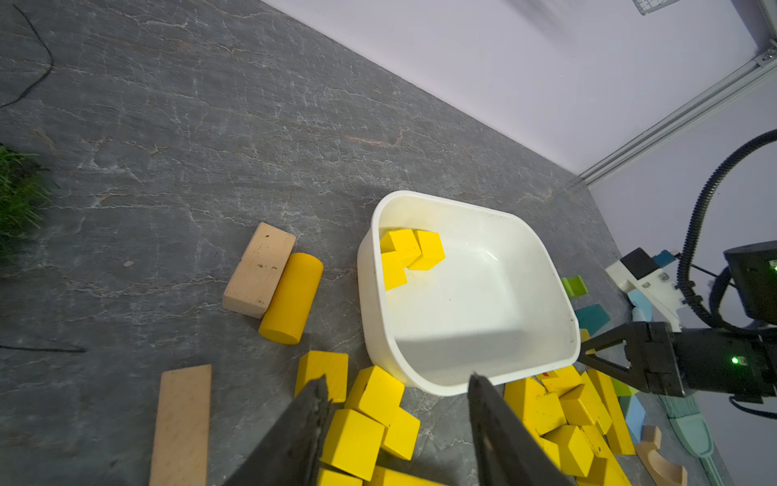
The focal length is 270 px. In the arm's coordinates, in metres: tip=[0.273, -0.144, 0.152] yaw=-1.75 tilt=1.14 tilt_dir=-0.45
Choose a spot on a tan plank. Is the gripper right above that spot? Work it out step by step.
Tan plank: at (181, 424)
Spot straight below the gripper: (292, 416)
Gap right in the image ≈ -0.064 m
Gap up in the image ≈ -0.006 m
Image right, in the arm's axes = (cos(yaw), sin(yaw)) = (cos(-1.75), sin(-1.75)) = (-0.178, -0.984)
Image up, in the arm's axes = (-sin(yaw), cos(yaw)) = (0.984, -0.178)
Move = gap right * image right + gap up * image up = -0.064 * (-0.178, -0.984) + (-0.006) * (0.984, -0.178) = (0.005, 0.064) m
Goal = tip + move = (0.273, -0.144) + (0.005, 0.064) = (0.278, -0.080) m
Length of the move = sqrt(0.005^2 + 0.064^2) = 0.064 m
Lined up (within 0.02 m)? 0.064 >= 0.02, so no
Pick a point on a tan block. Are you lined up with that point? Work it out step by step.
Tan block: at (257, 270)
Spot straight below the gripper: (292, 416)
Gap right in the image ≈ -0.048 m
Gap up in the image ≈ 0.081 m
Image right, in the arm's axes = (cos(yaw), sin(yaw)) = (cos(-1.75), sin(-1.75)) = (-0.178, -0.984)
Image up, in the arm's axes = (-sin(yaw), cos(yaw)) = (0.984, -0.178)
Move = gap right * image right + gap up * image up = -0.048 * (-0.178, -0.984) + 0.081 * (0.984, -0.178) = (0.088, 0.033) m
Goal = tip + move = (0.273, -0.144) + (0.088, 0.033) = (0.361, -0.111) m
Length of the move = sqrt(0.088^2 + 0.033^2) = 0.094 m
Lined up (within 0.02 m)? 0.094 >= 0.02, so no
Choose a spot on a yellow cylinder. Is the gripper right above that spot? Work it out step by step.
Yellow cylinder: at (290, 298)
Spot straight below the gripper: (292, 416)
Gap right in the image ≈ -0.022 m
Gap up in the image ≈ 0.067 m
Image right, in the arm's axes = (cos(yaw), sin(yaw)) = (cos(-1.75), sin(-1.75)) = (-0.178, -0.984)
Image up, in the arm's axes = (-sin(yaw), cos(yaw)) = (0.984, -0.178)
Move = gap right * image right + gap up * image up = -0.022 * (-0.178, -0.984) + 0.067 * (0.984, -0.178) = (0.070, 0.010) m
Goal = tip + move = (0.273, -0.144) + (0.070, 0.010) = (0.343, -0.134) m
Length of the move = sqrt(0.070^2 + 0.010^2) = 0.071 m
Lined up (within 0.02 m)? 0.071 >= 0.02, so no
